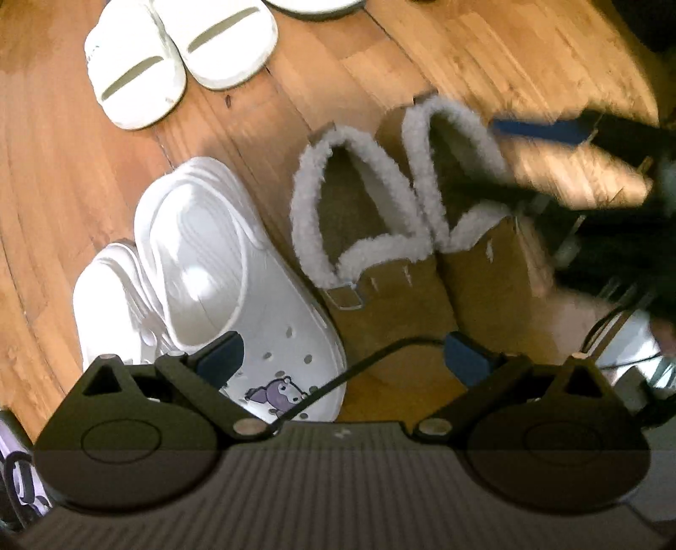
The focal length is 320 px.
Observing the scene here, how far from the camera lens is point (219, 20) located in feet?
0.73

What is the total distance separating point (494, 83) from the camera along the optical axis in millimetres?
293

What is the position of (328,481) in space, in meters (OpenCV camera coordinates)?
(-0.003, 0.038, 0.044)

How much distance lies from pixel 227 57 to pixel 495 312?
1.235 feet

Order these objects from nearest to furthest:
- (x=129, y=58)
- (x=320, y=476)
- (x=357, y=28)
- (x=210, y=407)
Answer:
(x=320, y=476), (x=210, y=407), (x=129, y=58), (x=357, y=28)

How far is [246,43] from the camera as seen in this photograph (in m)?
0.25

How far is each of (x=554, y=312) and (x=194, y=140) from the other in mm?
449

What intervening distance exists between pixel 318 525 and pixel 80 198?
410 millimetres

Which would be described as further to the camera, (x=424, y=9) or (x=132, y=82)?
(x=424, y=9)

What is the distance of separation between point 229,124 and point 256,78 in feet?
0.19

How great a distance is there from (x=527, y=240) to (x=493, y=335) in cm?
11.1

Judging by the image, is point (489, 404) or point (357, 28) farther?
point (357, 28)

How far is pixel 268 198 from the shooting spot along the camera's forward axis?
0.29 m

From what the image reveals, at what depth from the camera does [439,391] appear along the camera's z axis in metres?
0.30

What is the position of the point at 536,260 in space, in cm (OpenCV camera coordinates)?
(21.7, -0.1, 30.3)

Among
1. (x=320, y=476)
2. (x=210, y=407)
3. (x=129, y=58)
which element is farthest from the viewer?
(x=129, y=58)

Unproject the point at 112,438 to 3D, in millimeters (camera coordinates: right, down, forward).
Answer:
(-49, 38, 44)

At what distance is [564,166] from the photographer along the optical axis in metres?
0.30

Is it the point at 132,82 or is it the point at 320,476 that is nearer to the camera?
the point at 320,476

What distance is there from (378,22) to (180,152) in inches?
10.43

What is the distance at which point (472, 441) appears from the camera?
52 millimetres

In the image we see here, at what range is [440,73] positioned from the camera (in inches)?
11.38

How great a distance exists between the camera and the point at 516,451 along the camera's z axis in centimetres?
4.6
